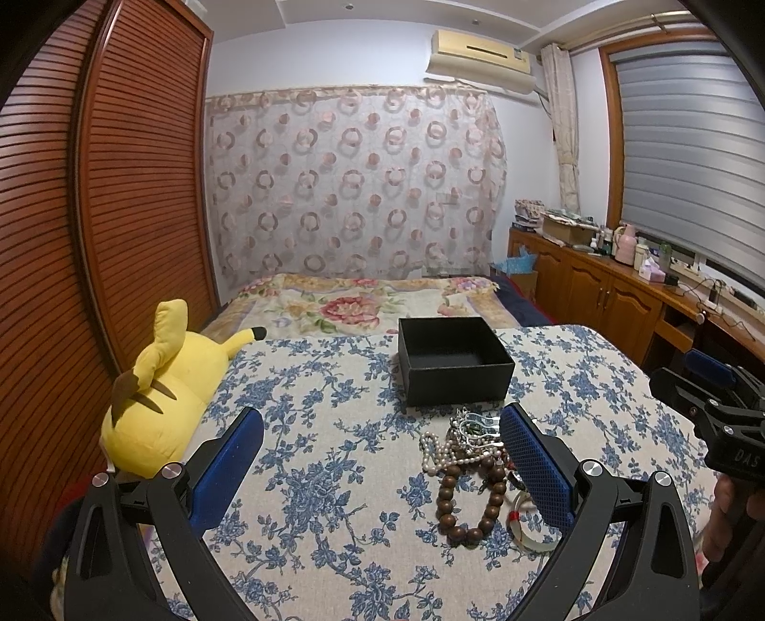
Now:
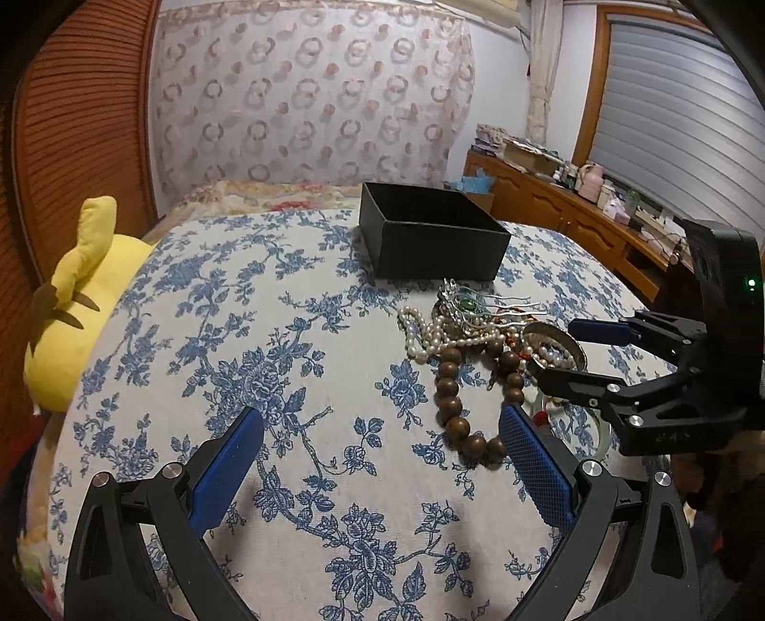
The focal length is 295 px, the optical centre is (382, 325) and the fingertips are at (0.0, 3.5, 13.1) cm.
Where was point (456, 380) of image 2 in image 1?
[453, 488]
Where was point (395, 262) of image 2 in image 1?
[421, 395]
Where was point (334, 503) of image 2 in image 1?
[361, 560]
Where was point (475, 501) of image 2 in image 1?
[453, 567]
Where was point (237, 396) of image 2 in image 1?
[304, 493]
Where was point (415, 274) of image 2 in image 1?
[438, 401]
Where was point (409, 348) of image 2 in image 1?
[424, 465]
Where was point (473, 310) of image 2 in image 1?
[478, 432]
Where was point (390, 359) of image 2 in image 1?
[410, 473]
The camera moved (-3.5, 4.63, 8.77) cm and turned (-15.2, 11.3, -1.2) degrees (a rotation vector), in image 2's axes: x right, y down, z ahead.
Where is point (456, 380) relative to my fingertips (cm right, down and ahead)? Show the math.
Same point in image 1: (453, 488)
Lens distortion: too large to triangulate
Depth by eye ≈ 18.4 cm
Right of the camera ≈ 4.8 cm
Down from the camera ≈ 3.5 cm
From the fingertips = (right, down, depth) − fingertips = (4.8, 3.5, 18.4) − (0.0, 3.5, 13.1) = (4.8, 0.0, 5.3) cm
Between the fingers? no
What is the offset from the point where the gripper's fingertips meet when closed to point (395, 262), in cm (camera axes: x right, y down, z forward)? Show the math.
Same point in image 1: (421, 395)
Lens distortion: too large to triangulate
Depth by eye ≈ 25.3 cm
Right of the camera = (x − centre x) × depth ÷ focal length = (395 − 382) × 25.3 ÷ 295 = 1.1 cm
Down from the camera = (y − centre y) × depth ÷ focal length = (262 − 325) × 25.3 ÷ 295 = -5.4 cm
From the fingertips = (right, down, depth) − fingertips = (1.1, -5.4, 25.3) − (0.0, 3.5, 13.1) = (1.1, -8.9, 12.2) cm
Between the fingers? no
